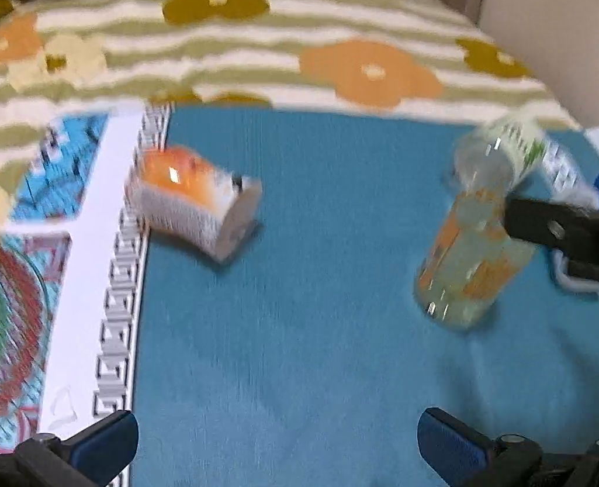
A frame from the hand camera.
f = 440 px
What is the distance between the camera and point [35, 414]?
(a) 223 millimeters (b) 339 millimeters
a

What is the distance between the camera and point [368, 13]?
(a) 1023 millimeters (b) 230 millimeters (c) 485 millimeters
a

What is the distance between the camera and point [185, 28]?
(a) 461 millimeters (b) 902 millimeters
b

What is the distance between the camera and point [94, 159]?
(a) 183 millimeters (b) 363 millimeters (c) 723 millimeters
b

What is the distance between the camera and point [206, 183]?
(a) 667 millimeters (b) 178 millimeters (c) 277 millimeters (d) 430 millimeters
c

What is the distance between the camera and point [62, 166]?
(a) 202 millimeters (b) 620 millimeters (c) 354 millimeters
c

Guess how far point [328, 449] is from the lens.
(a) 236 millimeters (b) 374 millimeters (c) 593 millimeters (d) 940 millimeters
a

